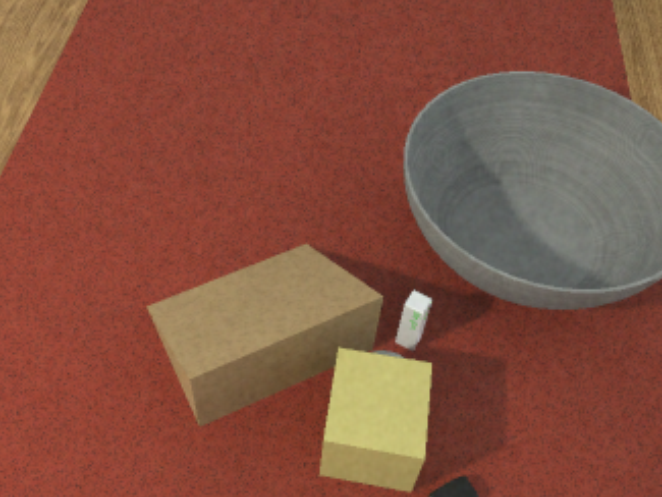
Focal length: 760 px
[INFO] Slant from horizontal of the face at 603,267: 45°
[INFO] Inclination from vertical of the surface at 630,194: 36°
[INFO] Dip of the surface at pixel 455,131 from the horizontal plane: 62°
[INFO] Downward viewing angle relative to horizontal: 54°
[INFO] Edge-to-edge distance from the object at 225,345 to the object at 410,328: 18 millimetres
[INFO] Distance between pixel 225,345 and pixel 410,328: 134 millimetres
